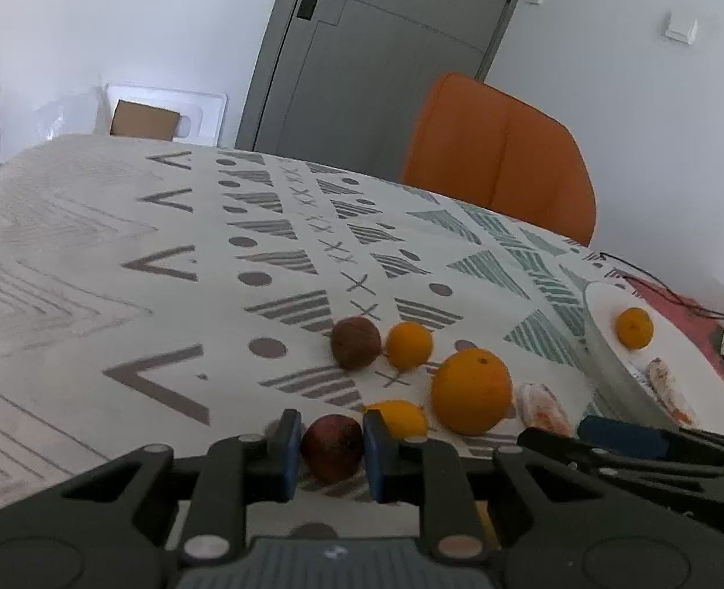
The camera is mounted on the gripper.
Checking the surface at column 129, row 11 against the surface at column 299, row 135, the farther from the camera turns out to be the surface at column 299, row 135.
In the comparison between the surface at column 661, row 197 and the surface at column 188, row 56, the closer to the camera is the surface at column 661, row 197.
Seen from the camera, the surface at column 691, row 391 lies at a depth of 0.31 m.
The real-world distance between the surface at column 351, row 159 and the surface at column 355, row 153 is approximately 0.03 m.
